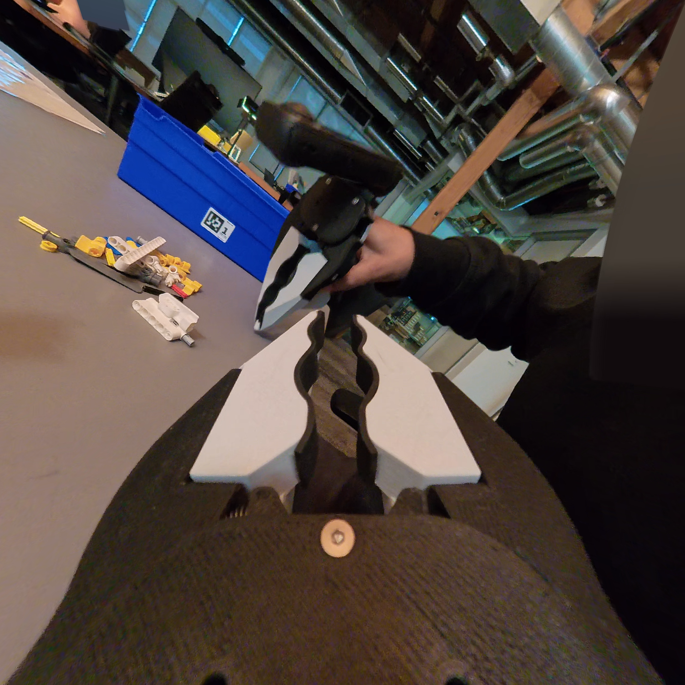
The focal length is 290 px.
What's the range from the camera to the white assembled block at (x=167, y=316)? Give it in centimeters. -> The camera is 21.2 centimeters from the white assembled block at (x=167, y=316).
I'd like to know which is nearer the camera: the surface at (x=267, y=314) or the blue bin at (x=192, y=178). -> Should be the surface at (x=267, y=314).
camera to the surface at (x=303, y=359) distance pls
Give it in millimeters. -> 100 millimeters or so.
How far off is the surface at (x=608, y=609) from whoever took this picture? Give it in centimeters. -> I'd estimate 4.5 centimeters.
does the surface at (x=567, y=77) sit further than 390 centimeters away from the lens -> Nope
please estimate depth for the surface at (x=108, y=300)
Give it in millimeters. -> Approximately 195 millimeters.
